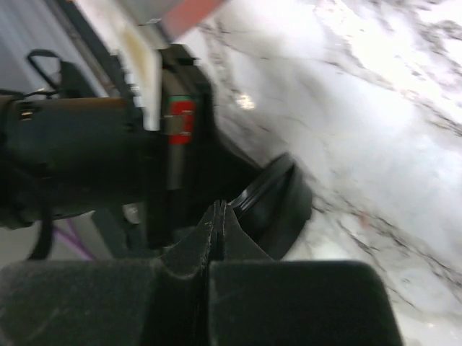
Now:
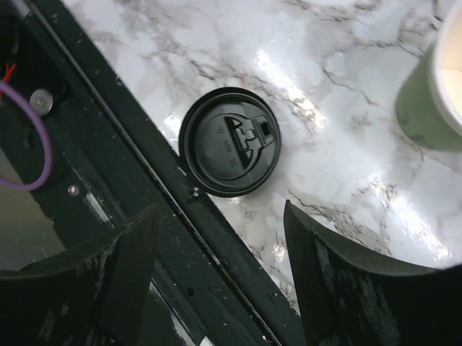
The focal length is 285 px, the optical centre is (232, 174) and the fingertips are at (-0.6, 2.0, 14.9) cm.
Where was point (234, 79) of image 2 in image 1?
[351, 217]
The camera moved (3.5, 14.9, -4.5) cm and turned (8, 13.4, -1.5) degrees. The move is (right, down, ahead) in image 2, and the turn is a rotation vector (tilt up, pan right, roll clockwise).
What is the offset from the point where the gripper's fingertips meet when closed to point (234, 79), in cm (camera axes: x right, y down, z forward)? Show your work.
In image 1: (351, 217)
Lens distortion: small
Without the rotation = (351, 217) rotated by (-8, -13.4, 1.5) degrees = (279, 257)
Parallax in y = 257 - 79 = 178 px
Pixels from centre = 257 - 174 = 83 px
Depth = (focal length * move down - pixels from centre * move ahead) / parallax = (285 * 14.9 - 83 * (-4.5)) / 178 = (4246.5 - (-373.5)) / 178 = 4620 / 178 = 26.0 cm
Right of the camera = (x - centre x) * depth / focal length = (234 - 232) * 26.0 / 285 = 0.2 cm
Down from the camera = (y - centre y) * depth / focal length = (79 - 174) * 26.0 / 285 = -8.7 cm
From the fingertips = (right, down, depth) - fingertips = (0.2, -8.7, 26.0) - (-0.6, 2.0, 14.9) = (0.8, -10.7, 11.1) cm
Would closing now pinch that exact spot? no
